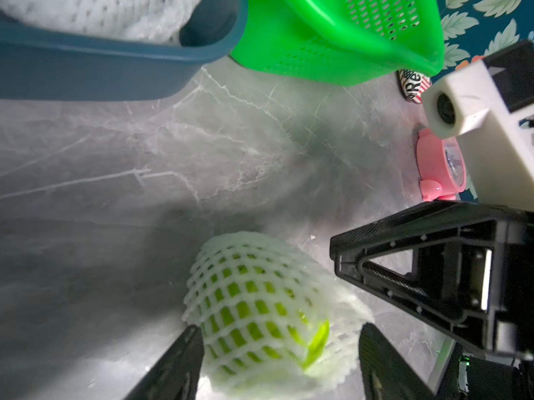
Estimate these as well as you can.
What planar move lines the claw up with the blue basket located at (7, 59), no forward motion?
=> 0.094 m to the left, 0.089 m up.
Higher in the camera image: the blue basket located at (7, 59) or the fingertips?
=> The blue basket located at (7, 59).
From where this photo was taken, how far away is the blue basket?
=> 0.083 m.
